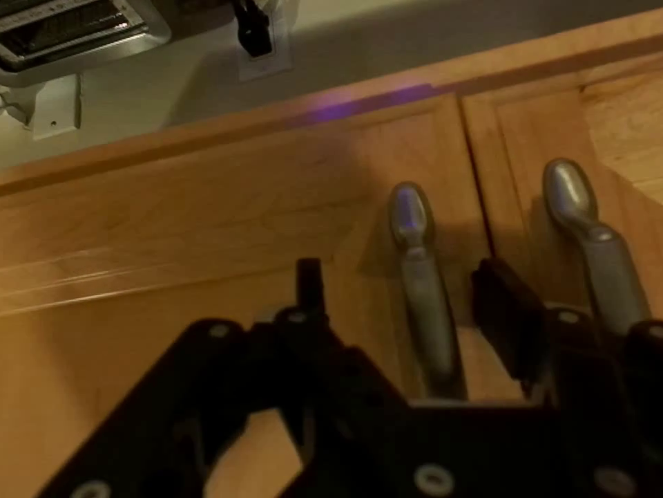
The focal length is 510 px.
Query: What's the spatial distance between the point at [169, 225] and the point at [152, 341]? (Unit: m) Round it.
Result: Around 0.05 metres.
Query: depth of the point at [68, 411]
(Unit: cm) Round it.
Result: It's about 22 centimetres away.
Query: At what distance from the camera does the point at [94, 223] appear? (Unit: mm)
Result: It's about 225 millimetres away.
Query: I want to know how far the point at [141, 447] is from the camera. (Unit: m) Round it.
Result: About 0.08 metres from the camera.
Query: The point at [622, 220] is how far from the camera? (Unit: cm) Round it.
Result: Around 17 centimetres.
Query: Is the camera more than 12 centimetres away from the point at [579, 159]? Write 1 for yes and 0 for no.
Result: 1
